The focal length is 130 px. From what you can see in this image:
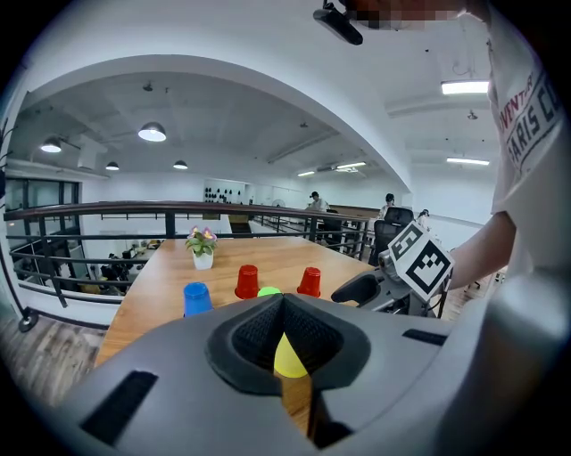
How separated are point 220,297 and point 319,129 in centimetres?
408.0

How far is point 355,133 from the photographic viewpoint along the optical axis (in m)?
1.412

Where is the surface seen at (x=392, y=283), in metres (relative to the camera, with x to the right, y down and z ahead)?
(0.157, 0.078, 0.156)

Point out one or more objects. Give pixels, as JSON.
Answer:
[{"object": "yellow cup", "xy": [288, 355]}]

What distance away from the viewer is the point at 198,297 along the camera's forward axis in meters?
0.211

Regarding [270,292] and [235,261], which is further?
[235,261]

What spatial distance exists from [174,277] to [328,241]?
2.919m

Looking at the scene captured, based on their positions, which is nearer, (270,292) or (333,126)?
(270,292)

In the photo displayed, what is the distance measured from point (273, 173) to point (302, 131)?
225.4 cm

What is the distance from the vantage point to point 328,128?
2.908 meters

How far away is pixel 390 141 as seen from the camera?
7.086 ft

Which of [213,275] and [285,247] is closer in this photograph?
[213,275]

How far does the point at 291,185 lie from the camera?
542.5 cm

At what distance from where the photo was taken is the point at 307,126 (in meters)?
2.488

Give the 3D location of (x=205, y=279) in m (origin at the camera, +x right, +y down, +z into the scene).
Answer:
(-0.244, 0.158, 0.380)

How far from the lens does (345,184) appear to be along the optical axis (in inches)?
198.23

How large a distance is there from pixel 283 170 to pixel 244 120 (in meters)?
2.671

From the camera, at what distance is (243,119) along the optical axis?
280.6 cm
